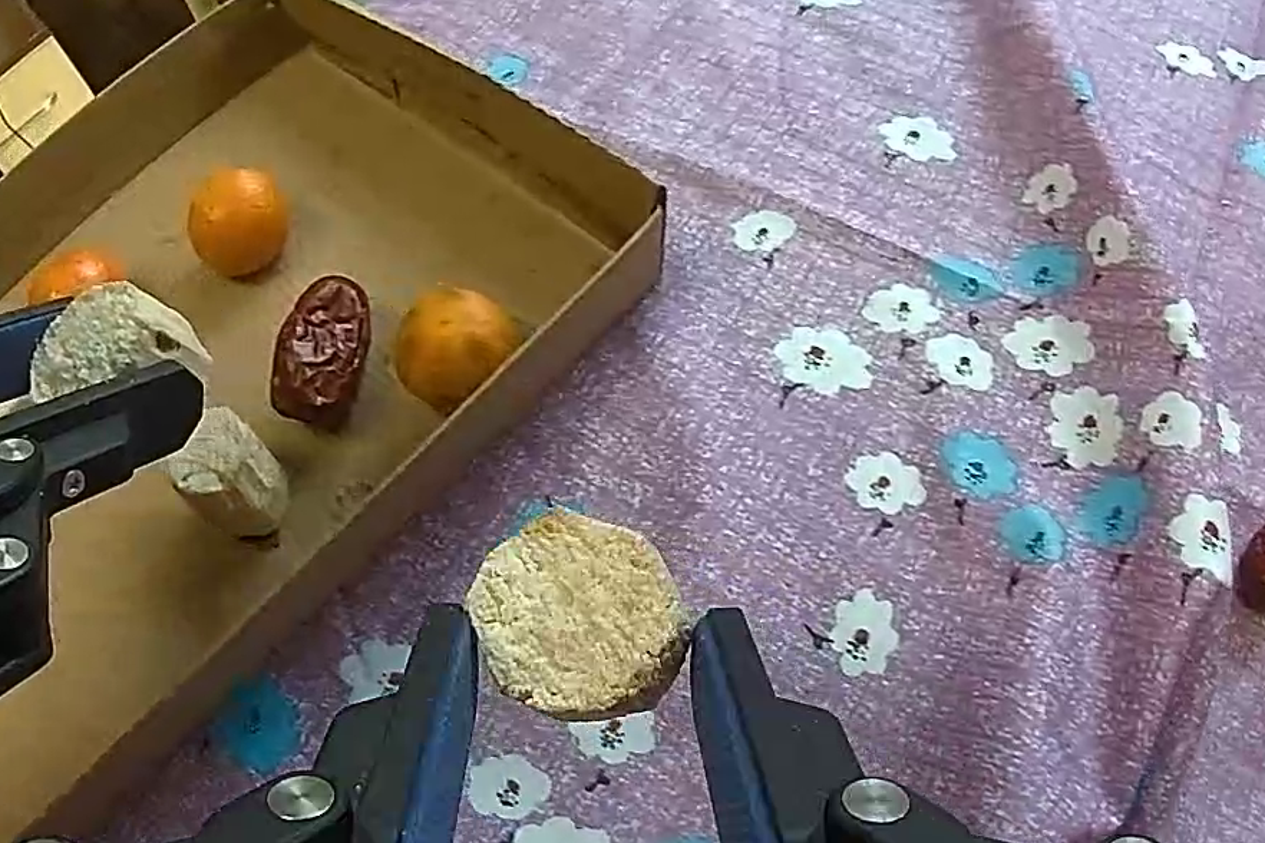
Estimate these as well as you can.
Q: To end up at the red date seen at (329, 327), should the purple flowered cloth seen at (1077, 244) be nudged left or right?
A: left
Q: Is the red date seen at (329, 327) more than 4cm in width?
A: no
